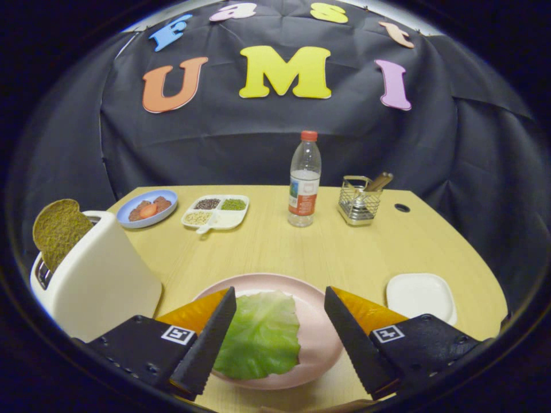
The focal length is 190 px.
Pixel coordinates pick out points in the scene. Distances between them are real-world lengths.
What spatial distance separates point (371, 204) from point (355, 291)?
9.68 inches

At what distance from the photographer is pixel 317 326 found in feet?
0.626

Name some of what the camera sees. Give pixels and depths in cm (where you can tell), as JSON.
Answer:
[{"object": "toaster", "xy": [96, 281]}, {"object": "bottle", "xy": [305, 180], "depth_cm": 36.2}, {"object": "pink plate", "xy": [320, 338], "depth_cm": 17.0}]

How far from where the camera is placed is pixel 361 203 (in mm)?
400

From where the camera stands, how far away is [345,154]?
0.711 metres

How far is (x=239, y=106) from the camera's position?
606mm

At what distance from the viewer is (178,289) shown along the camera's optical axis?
246 mm

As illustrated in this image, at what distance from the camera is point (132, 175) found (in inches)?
26.42

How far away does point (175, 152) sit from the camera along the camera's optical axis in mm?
660

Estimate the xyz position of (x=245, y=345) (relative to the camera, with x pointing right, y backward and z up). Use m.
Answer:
(-0.040, -0.155, -0.189)

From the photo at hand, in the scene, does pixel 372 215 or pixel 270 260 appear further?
pixel 372 215

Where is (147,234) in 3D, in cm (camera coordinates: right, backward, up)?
(-32.5, -37.8, -7.9)

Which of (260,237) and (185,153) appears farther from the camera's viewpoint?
(185,153)

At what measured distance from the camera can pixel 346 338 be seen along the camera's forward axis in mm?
77

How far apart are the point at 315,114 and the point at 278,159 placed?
10.18 inches

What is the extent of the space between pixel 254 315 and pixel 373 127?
83.4 centimetres

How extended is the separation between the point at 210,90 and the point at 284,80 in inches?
11.66

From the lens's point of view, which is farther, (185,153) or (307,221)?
(185,153)
